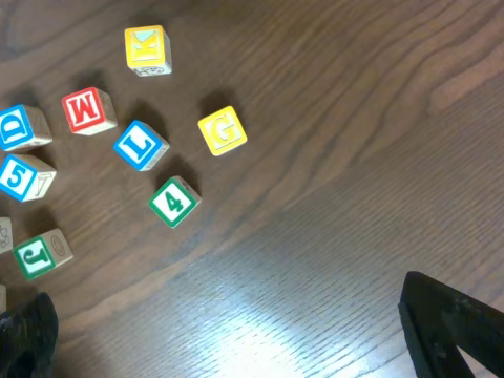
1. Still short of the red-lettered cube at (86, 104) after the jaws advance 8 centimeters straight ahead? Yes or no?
yes
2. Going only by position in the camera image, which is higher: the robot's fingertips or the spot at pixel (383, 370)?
the robot's fingertips
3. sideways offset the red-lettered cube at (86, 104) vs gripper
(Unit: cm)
10.5 to the left
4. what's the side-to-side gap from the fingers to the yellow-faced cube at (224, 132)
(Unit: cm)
0.4 to the right
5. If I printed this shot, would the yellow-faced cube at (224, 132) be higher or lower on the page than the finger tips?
higher
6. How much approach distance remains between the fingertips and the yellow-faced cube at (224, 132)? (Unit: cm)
18.5
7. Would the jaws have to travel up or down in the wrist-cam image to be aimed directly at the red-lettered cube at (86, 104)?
up
